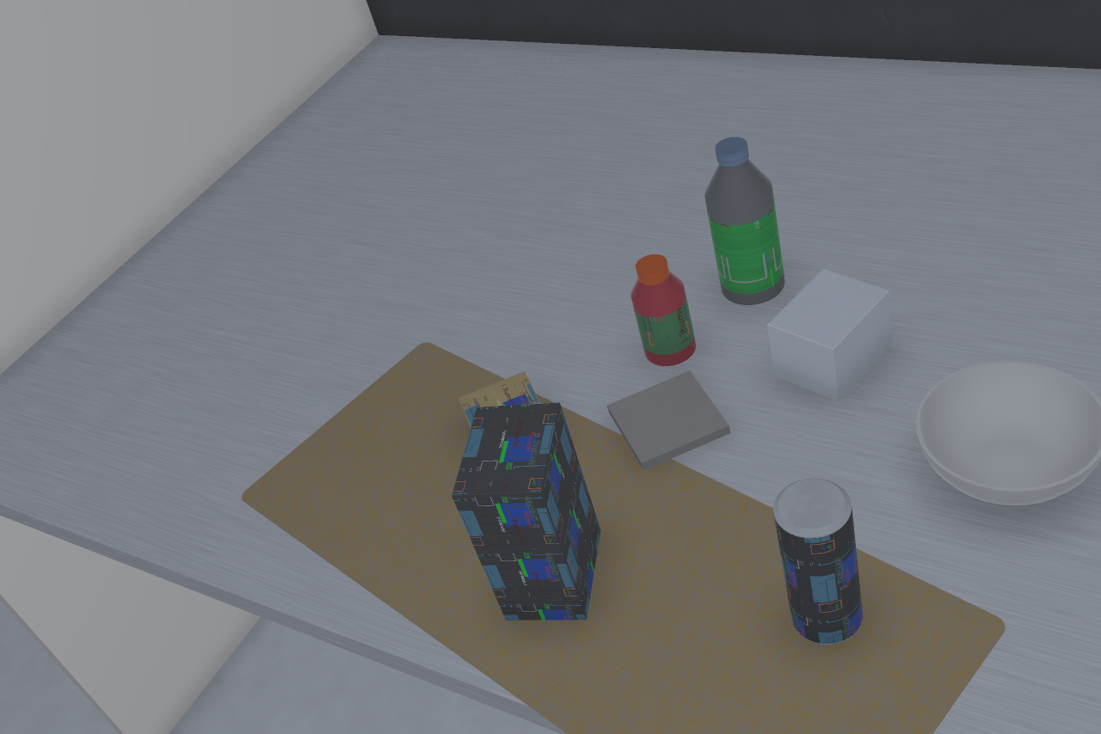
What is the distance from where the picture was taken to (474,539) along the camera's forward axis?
35.58 inches

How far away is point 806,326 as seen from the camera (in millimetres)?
1053

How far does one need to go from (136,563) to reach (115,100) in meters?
0.64

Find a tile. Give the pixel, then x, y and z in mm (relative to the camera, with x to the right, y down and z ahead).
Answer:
[667,419], at (107, 48, 1086)

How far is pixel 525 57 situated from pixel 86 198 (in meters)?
0.63

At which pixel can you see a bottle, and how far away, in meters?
[662, 313], 1.110 meters

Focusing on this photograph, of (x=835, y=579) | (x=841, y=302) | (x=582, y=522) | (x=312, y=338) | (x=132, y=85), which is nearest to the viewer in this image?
(x=835, y=579)

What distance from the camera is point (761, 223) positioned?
1.13 metres

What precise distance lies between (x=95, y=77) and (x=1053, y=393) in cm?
114.7

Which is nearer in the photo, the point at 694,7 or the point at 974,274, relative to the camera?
the point at 974,274

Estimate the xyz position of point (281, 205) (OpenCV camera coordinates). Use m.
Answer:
(-0.352, -0.211, 1.557)

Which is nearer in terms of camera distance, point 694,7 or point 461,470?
point 461,470

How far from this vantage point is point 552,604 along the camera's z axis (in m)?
0.95

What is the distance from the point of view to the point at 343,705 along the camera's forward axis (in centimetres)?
172.6

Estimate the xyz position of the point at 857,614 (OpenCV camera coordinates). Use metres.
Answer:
(0.226, 0.183, 0.874)

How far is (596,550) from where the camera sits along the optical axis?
1000 millimetres

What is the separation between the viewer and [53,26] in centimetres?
139.7

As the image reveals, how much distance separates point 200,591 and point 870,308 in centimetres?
66.7

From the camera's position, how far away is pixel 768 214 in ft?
3.71
